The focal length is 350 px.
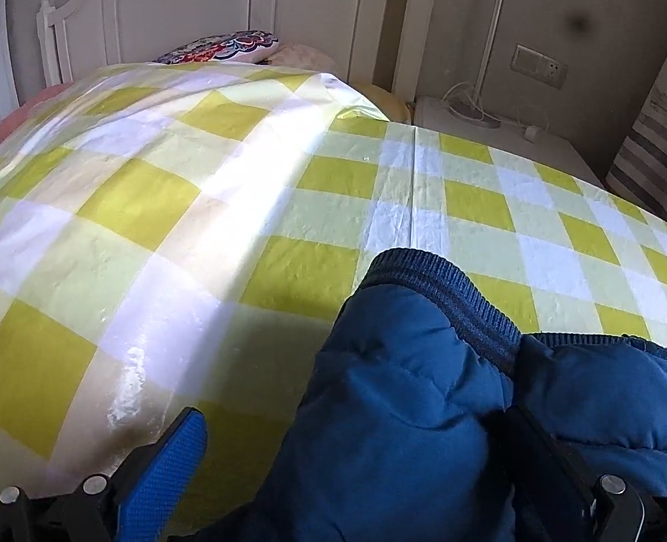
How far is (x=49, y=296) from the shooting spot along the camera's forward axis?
0.390 feet

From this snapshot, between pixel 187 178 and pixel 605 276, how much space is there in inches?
11.94

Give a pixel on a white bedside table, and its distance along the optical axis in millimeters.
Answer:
(495,122), 825 millimeters

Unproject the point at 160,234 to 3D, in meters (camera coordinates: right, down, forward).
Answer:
(-0.086, -0.020, 0.162)

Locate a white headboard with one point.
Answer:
(237, 1)

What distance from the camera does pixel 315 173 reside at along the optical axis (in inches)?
10.46

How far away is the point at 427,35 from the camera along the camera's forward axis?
79.2cm

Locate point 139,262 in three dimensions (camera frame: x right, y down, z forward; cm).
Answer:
(-9.0, -0.6, 14.9)

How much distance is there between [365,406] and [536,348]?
0.07 meters

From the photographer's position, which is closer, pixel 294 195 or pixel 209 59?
pixel 294 195

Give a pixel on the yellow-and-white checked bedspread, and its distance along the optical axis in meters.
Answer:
[122, 219], 0.156 meters

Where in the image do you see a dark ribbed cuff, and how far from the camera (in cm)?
(444,288), 11.6 cm

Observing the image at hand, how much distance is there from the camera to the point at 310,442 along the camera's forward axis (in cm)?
8.2

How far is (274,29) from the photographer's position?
32.77 inches

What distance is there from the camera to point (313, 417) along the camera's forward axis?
89 mm

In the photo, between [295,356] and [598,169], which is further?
[598,169]

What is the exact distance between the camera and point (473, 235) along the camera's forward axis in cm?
23.2

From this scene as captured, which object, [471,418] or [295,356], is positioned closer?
[471,418]

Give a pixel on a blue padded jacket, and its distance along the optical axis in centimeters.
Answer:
(409, 449), 8.2 centimeters

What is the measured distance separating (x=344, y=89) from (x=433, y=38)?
677 mm

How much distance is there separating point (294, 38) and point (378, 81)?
270 mm

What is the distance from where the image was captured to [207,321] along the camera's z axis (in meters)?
0.16
